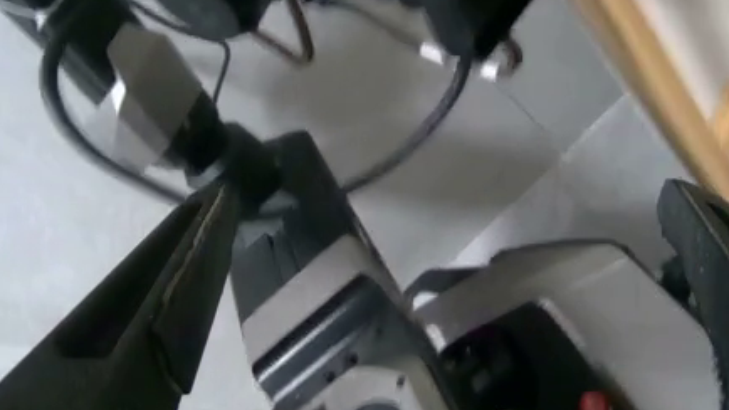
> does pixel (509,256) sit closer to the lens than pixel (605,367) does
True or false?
False.
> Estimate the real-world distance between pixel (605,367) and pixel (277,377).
Approximately 35.8 centimeters.
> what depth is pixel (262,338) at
Approximately 57.1 centimeters.
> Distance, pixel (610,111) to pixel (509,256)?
Approximately 31.2 centimeters.
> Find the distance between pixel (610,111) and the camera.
Approximately 84.0 centimeters.
